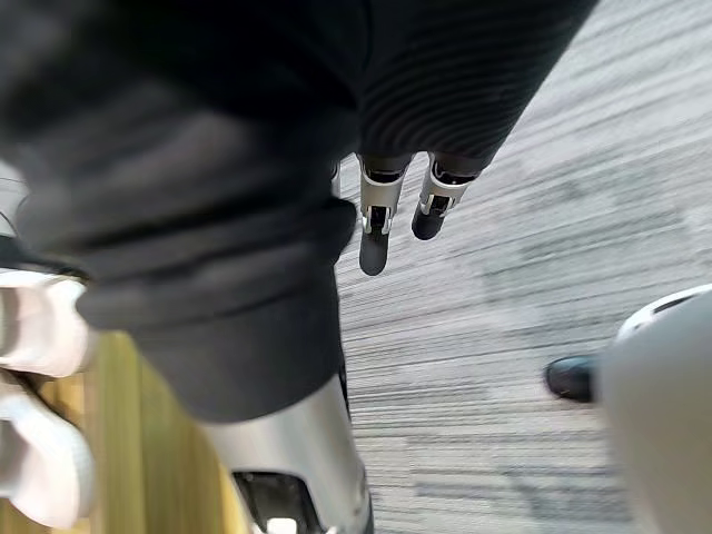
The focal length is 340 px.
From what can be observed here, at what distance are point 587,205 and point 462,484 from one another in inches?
18.15

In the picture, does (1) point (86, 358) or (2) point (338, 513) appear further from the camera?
(1) point (86, 358)

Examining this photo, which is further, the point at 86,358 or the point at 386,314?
the point at 386,314

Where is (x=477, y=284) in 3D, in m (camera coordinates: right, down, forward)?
(0.210, 0.004, 0.536)

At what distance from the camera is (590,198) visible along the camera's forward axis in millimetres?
473

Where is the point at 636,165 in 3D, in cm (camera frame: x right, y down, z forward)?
(39.5, -16.0, 45.0)

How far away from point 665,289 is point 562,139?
250mm

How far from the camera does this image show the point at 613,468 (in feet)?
1.43

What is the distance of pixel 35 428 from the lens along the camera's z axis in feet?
0.89

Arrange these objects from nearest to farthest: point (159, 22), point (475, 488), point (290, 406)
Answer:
1. point (159, 22)
2. point (290, 406)
3. point (475, 488)

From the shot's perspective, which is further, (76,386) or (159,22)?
(76,386)

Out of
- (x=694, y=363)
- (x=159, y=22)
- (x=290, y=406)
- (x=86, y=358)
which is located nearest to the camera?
(x=159, y=22)

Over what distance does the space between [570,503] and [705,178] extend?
463 mm

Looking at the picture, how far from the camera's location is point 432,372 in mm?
560

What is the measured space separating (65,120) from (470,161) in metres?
0.10

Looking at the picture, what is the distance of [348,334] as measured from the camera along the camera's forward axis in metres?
0.65

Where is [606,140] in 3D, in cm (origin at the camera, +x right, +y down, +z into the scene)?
(36.8, -20.0, 46.9)

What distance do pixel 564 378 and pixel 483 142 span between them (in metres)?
0.48

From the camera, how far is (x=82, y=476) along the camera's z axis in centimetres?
25.5

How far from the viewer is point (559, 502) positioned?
0.46 metres

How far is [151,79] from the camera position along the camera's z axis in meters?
0.04

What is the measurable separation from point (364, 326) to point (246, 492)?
57.2 centimetres

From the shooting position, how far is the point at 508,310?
1.675 feet
